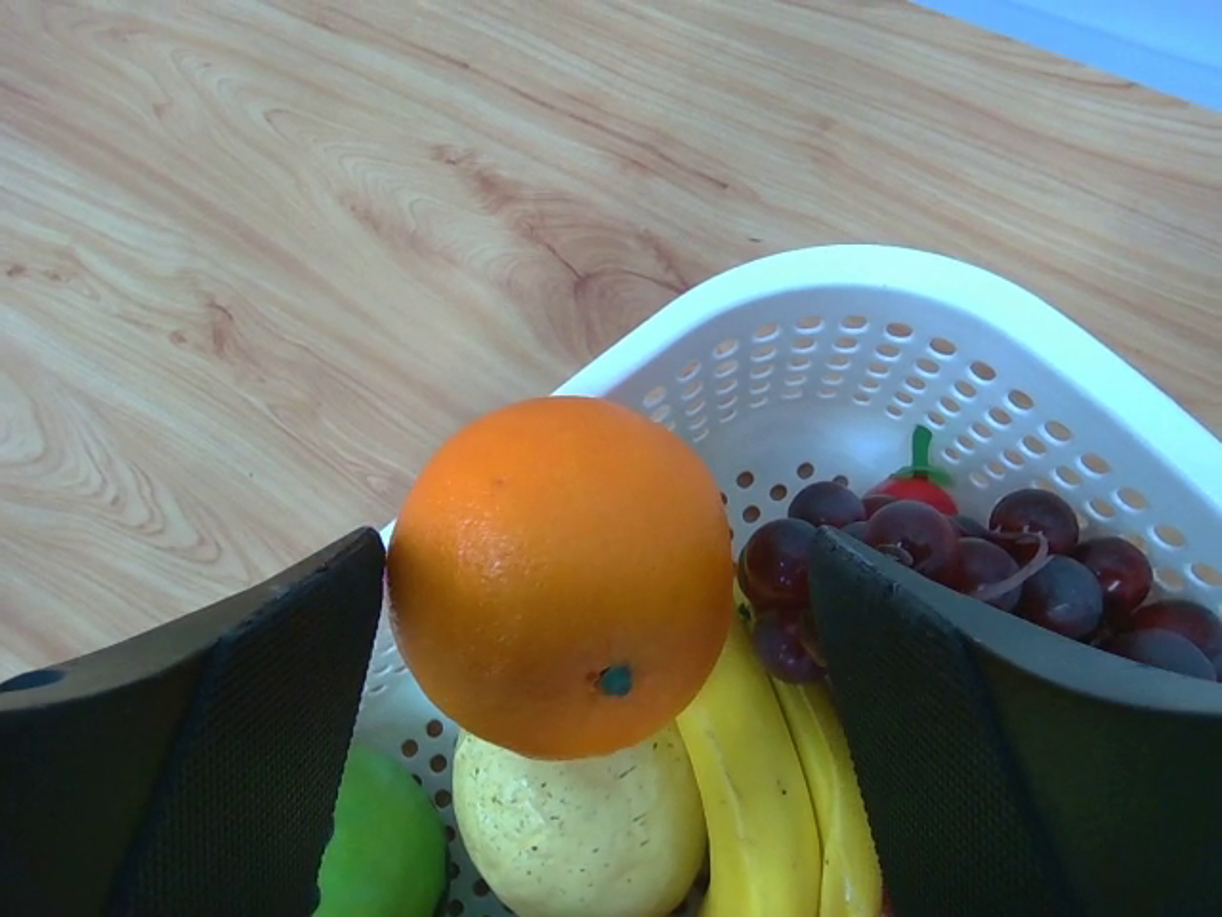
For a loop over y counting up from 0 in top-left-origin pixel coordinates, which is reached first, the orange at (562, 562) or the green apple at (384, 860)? the orange
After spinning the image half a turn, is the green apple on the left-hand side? no
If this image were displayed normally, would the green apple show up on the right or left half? left
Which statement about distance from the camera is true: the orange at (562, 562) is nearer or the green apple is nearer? the orange is nearer
